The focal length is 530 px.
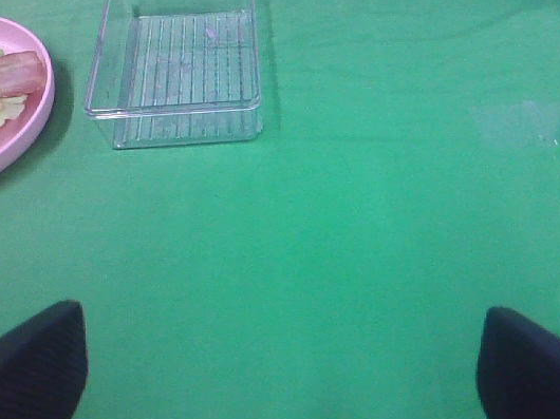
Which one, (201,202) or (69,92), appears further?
(69,92)

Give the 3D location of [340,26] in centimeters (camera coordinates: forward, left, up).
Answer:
(50.9, -5.9, 17.7)

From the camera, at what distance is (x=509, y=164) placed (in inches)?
16.17

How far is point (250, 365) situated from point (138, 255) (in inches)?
4.46

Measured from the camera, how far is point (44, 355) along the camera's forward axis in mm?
100

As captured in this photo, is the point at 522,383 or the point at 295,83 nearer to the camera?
the point at 522,383

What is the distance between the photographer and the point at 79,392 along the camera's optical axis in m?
0.12

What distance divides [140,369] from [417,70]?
1.111ft

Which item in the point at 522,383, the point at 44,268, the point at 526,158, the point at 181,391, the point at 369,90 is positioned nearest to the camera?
the point at 522,383

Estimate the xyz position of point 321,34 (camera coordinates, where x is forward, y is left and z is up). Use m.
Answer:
(0.504, -0.040, 0.168)

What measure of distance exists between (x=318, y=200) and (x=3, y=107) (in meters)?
0.26

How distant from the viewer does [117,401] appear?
1.052 ft

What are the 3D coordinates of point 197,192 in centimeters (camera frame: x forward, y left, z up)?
(40.4, 6.3, 1.3)

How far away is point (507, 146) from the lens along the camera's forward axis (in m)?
0.42

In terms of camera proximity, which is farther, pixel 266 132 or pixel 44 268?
pixel 266 132

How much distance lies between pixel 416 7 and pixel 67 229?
1.261 ft

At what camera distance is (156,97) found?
1.515 ft

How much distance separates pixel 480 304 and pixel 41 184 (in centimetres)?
33.2

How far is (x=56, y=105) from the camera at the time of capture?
0.46 meters

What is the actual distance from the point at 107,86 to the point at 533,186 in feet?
1.14

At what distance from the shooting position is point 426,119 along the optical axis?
1.439ft

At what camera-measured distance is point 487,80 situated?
462 mm

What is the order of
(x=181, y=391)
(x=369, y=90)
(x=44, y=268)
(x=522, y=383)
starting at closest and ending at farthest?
(x=522, y=383)
(x=181, y=391)
(x=44, y=268)
(x=369, y=90)
